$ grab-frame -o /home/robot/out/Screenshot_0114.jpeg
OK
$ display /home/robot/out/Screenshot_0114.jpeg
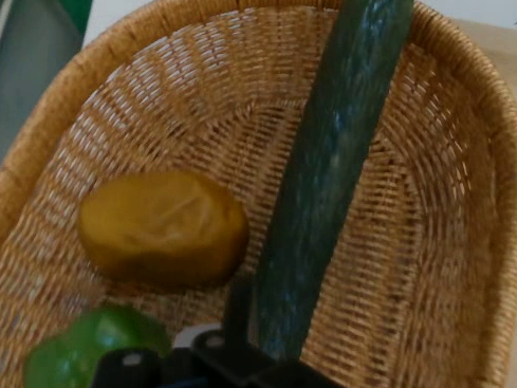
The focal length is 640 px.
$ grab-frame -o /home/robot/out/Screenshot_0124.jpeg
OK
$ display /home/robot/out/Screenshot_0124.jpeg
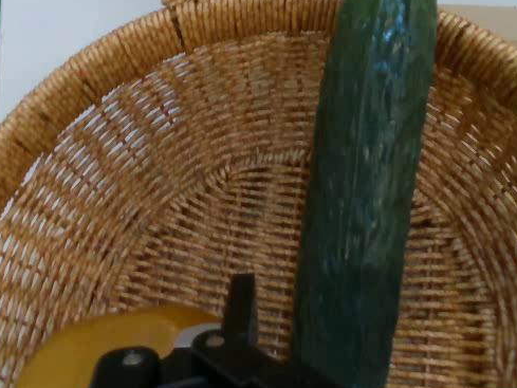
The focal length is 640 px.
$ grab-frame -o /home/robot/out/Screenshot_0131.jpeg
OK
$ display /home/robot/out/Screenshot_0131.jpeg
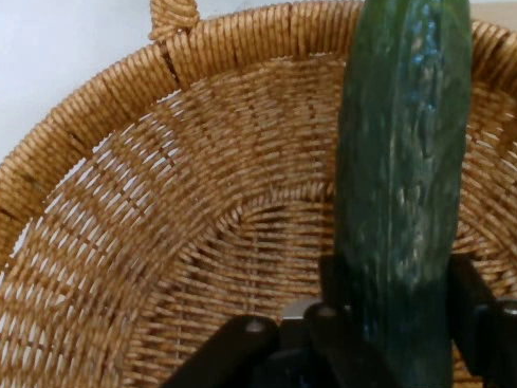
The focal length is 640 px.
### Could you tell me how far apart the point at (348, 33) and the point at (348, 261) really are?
9.5 cm

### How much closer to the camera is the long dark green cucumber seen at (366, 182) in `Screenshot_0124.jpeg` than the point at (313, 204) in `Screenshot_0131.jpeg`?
5.5 cm

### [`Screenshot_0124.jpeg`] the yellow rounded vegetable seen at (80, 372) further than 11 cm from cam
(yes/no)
Yes

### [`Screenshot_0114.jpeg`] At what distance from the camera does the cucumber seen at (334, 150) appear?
31.4 cm

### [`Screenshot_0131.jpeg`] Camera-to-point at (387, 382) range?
10.4 cm

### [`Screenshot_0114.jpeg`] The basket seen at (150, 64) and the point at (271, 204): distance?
11.5 cm

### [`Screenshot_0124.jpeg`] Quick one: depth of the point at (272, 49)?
28.3 cm

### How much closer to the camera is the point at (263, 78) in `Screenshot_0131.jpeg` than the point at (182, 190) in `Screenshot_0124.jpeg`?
6.0 cm

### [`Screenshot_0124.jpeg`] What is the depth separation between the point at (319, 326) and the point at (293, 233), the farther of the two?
7.3 cm

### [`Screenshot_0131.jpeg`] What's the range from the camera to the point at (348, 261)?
17.3 cm

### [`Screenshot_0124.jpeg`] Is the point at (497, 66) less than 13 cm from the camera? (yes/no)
No

